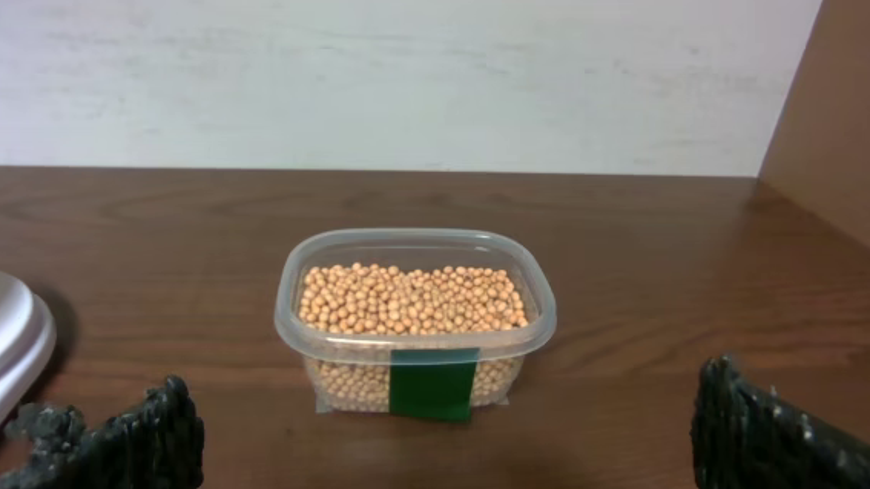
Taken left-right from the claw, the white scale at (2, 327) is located 25.4cm left.
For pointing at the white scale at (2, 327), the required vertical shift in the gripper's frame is down.
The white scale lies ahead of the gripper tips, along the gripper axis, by 17.0cm.
